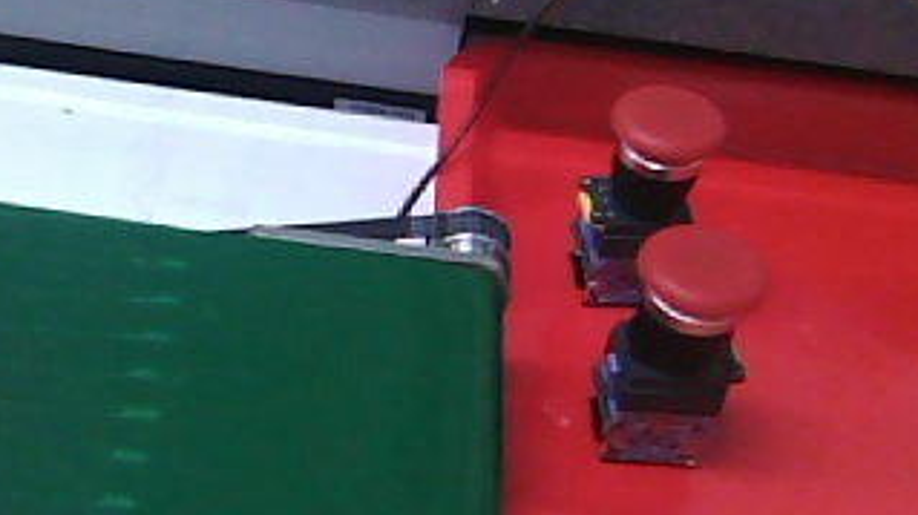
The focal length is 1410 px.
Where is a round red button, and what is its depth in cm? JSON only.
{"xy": [700, 274], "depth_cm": 41.7}
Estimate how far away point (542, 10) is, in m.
0.534
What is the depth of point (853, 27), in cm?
52.5
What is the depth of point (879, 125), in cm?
56.1
